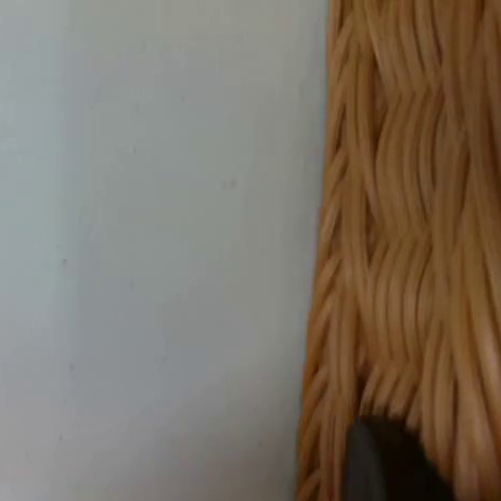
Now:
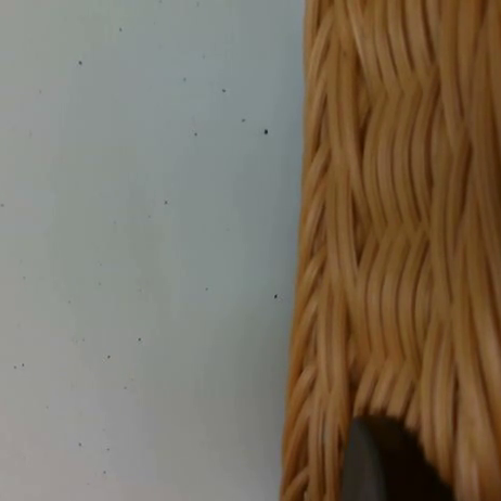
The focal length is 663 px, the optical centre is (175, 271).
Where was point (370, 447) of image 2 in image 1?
on the gripper
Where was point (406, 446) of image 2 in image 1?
on the gripper
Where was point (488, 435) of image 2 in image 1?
on the gripper
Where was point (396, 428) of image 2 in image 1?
on the gripper
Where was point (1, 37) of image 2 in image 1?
out of view
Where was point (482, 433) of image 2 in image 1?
on the gripper
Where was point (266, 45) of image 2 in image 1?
out of view
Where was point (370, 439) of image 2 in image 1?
on the gripper
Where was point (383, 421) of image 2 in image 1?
on the gripper
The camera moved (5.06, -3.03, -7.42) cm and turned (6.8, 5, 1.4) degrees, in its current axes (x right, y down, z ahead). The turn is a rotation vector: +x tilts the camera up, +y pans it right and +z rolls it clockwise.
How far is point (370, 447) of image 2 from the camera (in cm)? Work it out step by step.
Same point in image 1: it moves with the camera, so can't triangulate
Depth by eye ≈ 10.4 cm
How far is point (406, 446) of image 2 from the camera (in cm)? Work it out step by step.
Same point in image 1: it moves with the camera, so can't triangulate
Depth by eye ≈ 10.2 cm
